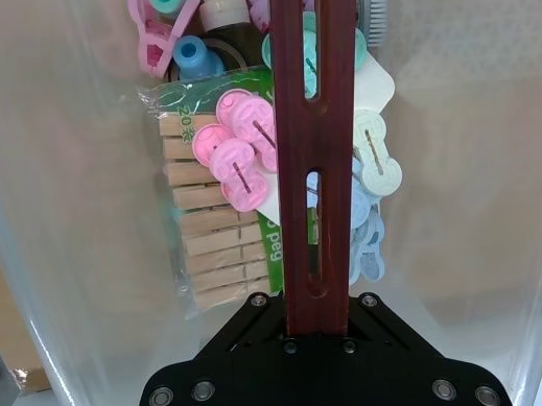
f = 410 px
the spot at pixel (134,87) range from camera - 9.6 inches
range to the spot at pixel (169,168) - 9.5 inches
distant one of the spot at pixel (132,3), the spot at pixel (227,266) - The spot at pixel (227,266)
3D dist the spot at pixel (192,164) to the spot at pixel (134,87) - 2.3 inches
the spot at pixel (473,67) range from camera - 10.3 inches
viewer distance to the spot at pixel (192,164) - 9.6 inches
